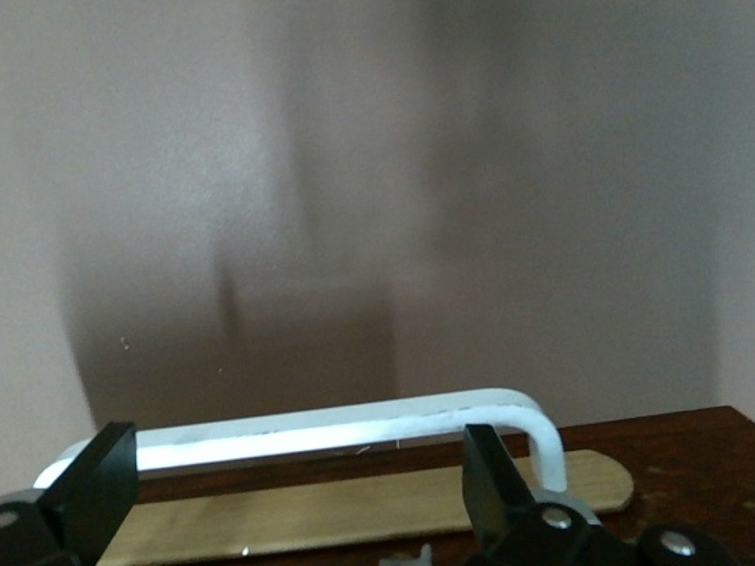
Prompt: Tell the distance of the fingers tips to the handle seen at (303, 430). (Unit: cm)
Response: 0.3 centimeters.

